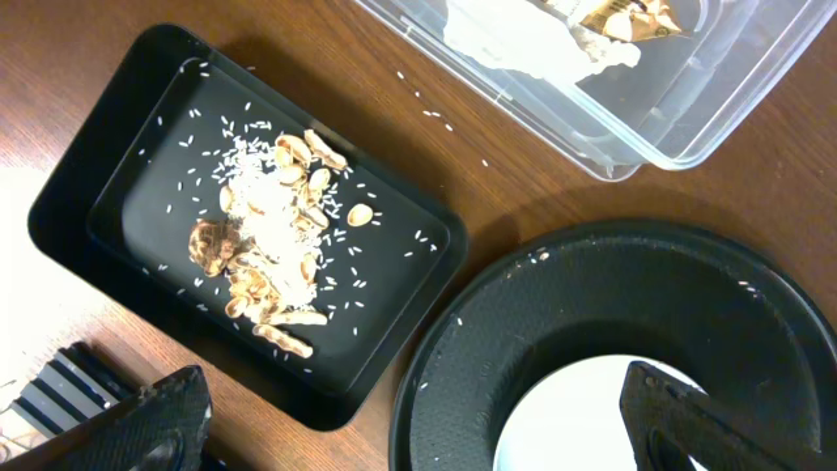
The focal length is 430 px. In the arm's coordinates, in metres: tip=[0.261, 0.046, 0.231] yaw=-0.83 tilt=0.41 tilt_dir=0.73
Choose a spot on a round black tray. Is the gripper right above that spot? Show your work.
Round black tray: pixel (644, 288)
Going straight down, the gripper lands at: (416, 266)
Gap right in the image ≈ 0.181 m
Gap up in the image ≈ -0.015 m
Image right, in the arm's axes = (cos(yaw), sin(yaw)) = (cos(-0.83), sin(-0.83)) = (0.675, -0.738)
Image up, in the arm's axes = (-sin(yaw), cos(yaw)) = (0.738, 0.675)
Move = gap right × image right + gap up × image up = 0.181 × (0.675, -0.738) + (-0.015) × (0.738, 0.675) = (0.111, -0.144) m
Goal = tip + move = (0.261, 0.046) + (0.111, -0.144) = (0.372, -0.098) m
Distance to move = √(0.111² + (-0.144)²) = 0.182 m
Lined up (within 0.02 m)? 0.182 ≥ 0.02, so no
